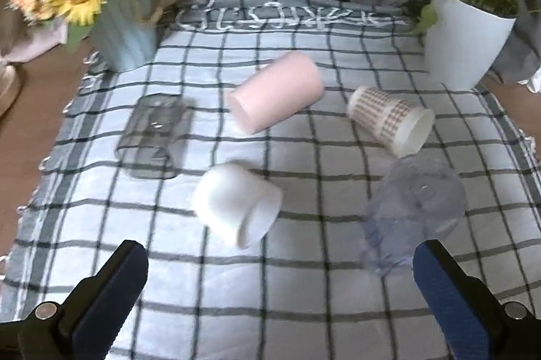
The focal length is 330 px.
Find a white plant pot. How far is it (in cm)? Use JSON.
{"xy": [464, 40], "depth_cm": 40.9}
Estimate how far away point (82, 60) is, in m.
0.535
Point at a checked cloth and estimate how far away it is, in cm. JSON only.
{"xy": [284, 299], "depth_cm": 28.0}
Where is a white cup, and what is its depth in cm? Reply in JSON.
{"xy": [238, 203], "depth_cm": 27.3}
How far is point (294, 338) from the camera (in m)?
0.255
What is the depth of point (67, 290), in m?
0.267
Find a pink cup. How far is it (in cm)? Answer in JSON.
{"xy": [276, 93], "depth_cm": 38.2}
